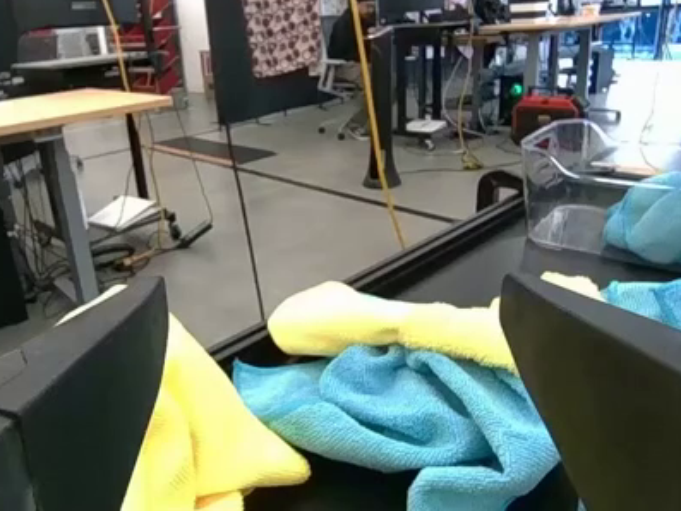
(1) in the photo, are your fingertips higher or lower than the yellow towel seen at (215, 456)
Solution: higher
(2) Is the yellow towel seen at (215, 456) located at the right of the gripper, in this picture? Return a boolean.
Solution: false
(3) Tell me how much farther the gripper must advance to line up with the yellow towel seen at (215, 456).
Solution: about 5.0 in
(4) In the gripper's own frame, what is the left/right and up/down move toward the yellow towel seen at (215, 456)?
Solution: left by 1.8 in and down by 6.4 in
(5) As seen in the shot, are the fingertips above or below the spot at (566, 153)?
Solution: below
